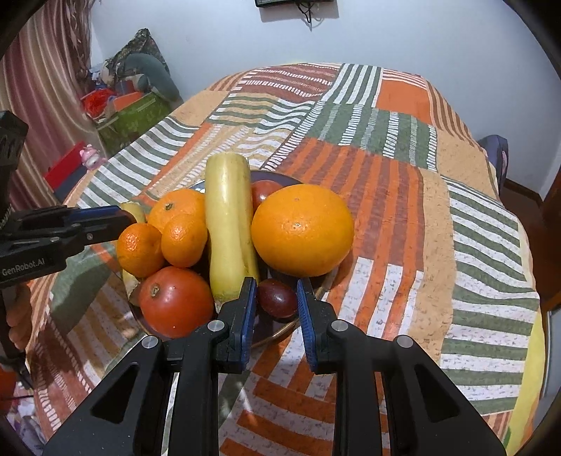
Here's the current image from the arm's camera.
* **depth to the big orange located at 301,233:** 0.12 metres
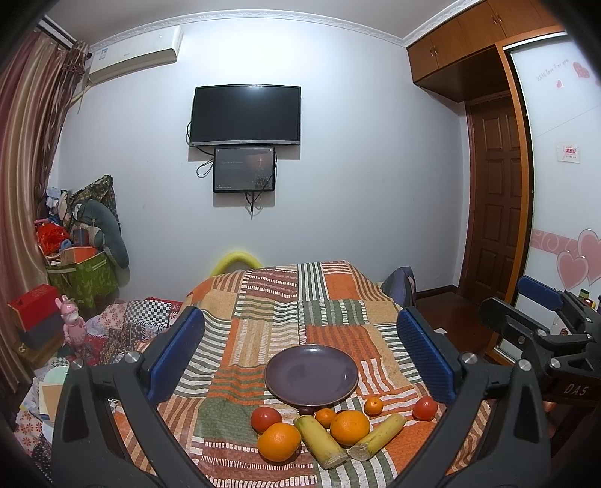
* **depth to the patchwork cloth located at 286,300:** 0.75 metres
